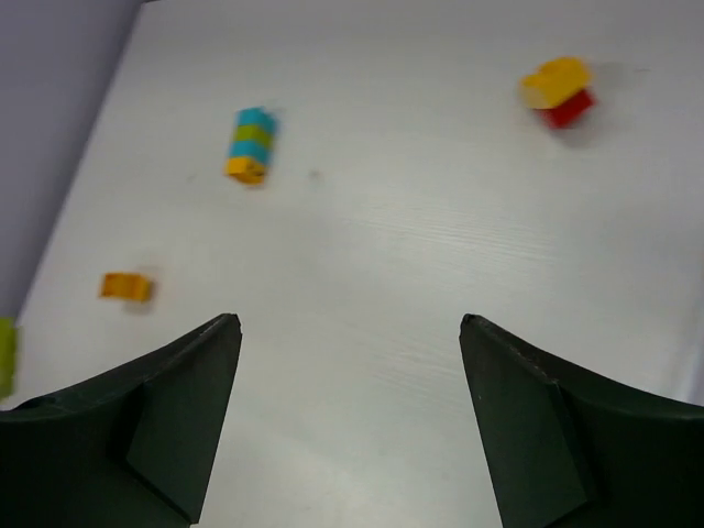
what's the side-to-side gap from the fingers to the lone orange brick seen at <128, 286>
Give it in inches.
left 10.4

